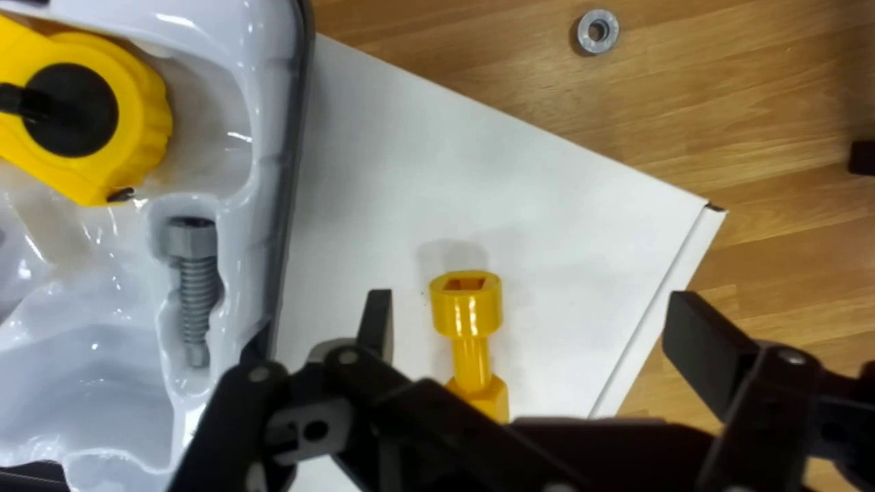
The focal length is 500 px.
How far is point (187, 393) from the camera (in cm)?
16.6
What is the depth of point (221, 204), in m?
0.153
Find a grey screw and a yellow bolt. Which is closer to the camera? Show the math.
Grey screw: at (193, 241), depth ≈ 15.5 cm
Yellow bolt: at (466, 291), depth ≈ 19.9 cm
Comparison: 15.5 < 19.9
Closer: grey screw
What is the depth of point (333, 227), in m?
0.214
